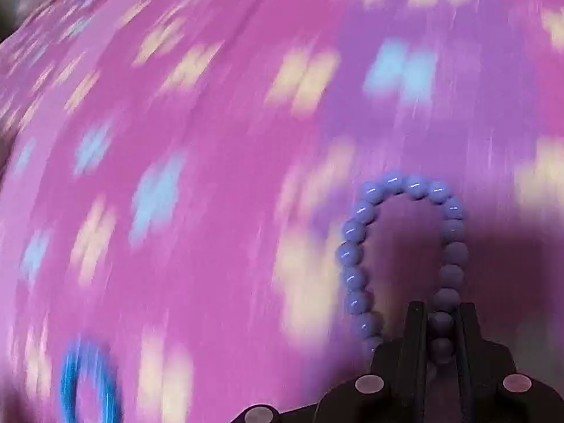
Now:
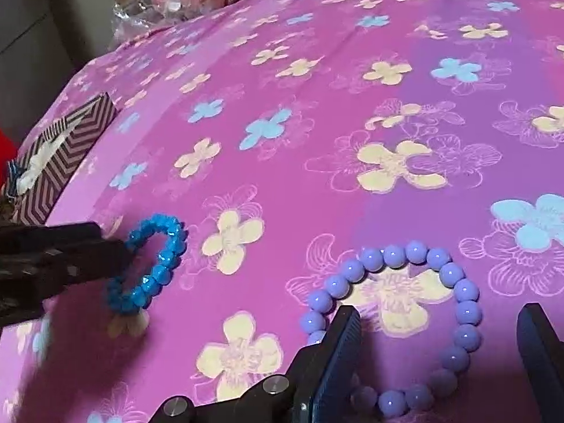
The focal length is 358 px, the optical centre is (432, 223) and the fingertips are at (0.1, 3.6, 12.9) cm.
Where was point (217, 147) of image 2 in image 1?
[111, 222]
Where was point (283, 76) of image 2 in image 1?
[173, 83]
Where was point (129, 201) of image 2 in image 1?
[42, 310]
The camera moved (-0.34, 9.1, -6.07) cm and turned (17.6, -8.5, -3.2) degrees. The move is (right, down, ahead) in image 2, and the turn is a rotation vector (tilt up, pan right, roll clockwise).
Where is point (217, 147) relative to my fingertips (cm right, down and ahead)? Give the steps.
In image 1: (111, 222)
Lens distortion: significant, but it mostly cancels in the depth
Without the rotation = (111, 222) rotated by (-17.6, 8.5, 3.2) degrees = (184, 314)
Disparity in y = 314 − 147 = 167 px
Pixels from centre = 314 − 223 = 91 px
Depth = (focal length × move down − pixels from centre × move ahead) / disparity = (358 × 9.1 − 91 × (-6.07)) / 167 = (3257.8 − (-552.37)) / 167 = 3810.17 / 167 = 22.8 cm
Right of the camera ≈ -16.1 cm
Down from the camera ≈ -5.7 cm
From the fingertips = (right, down, depth) − fingertips = (-16.1, -5.7, 22.8) − (0.1, 3.6, 12.9) = (-16.2, -9.3, 9.9) cm
Between the fingers? no
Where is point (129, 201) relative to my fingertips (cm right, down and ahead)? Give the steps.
In image 1: (42, 310)
Lens distortion: too large to triangulate
Depth by eye ≈ 19.3 cm
Right of the camera ≈ -22.4 cm
Down from the camera ≈ -1.6 cm
From the fingertips = (right, down, depth) − fingertips = (-22.4, -1.6, 19.3) − (0.1, 3.6, 12.9) = (-22.5, -5.2, 6.4) cm
Between the fingers? no
